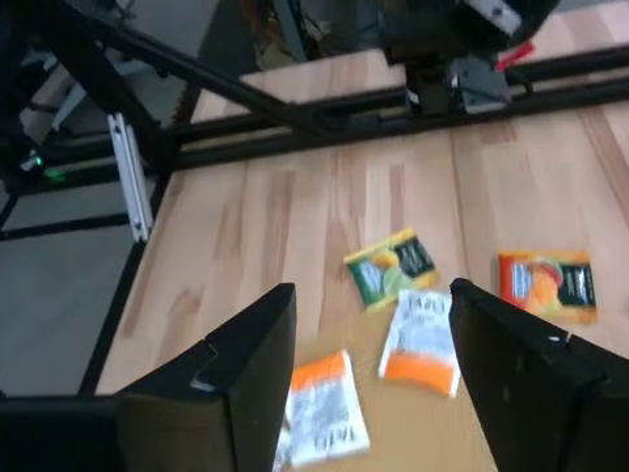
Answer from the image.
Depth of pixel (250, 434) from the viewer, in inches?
2.8

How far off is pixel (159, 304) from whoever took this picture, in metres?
0.476

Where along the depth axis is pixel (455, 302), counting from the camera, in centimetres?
10.3

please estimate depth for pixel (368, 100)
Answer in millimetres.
525

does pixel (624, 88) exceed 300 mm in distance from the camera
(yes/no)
Yes

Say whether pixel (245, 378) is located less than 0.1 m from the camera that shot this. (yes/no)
Yes

